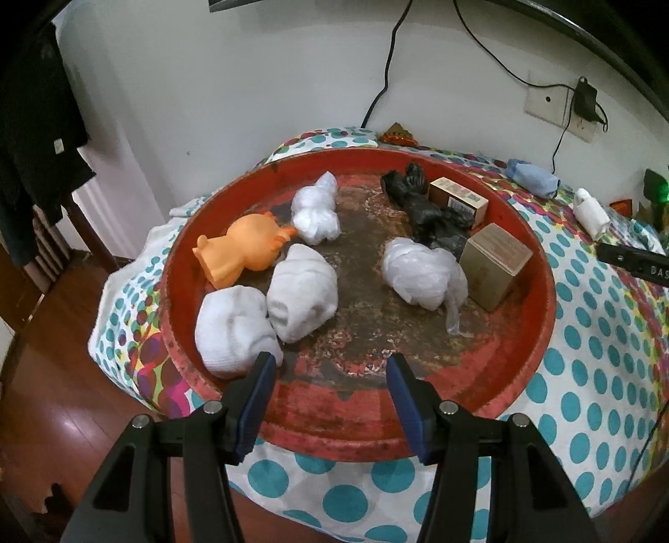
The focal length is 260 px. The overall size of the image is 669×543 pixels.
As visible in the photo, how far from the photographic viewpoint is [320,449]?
0.095 metres

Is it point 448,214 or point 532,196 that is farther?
point 532,196

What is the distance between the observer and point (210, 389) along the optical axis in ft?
0.376

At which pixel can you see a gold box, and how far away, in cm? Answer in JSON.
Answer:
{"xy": [493, 259], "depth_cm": 14.9}

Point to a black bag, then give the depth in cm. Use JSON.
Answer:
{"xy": [422, 208], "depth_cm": 21.1}

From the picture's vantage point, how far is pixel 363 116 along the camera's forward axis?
1.265 feet

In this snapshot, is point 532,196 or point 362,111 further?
point 362,111

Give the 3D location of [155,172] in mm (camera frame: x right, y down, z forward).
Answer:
(-536, -356, 592)

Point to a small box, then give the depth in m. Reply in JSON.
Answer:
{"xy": [458, 198], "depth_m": 0.224}

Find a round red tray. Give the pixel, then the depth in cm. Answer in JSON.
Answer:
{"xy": [539, 251], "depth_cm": 15.9}

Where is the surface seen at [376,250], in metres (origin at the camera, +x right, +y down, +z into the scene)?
(0.041, -0.034, 0.223)

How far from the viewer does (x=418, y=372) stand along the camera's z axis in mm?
151

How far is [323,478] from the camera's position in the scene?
0.375 ft

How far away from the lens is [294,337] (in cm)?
15.4

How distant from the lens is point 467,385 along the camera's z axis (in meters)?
0.140

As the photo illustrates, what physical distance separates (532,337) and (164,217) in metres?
0.987

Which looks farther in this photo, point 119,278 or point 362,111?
point 119,278

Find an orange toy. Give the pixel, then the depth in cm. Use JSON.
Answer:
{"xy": [238, 251], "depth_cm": 18.3}

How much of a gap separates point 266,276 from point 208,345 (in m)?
0.095

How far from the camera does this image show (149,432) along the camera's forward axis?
5.7 cm

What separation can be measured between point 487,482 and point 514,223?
0.219 m

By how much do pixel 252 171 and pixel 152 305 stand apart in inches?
10.18
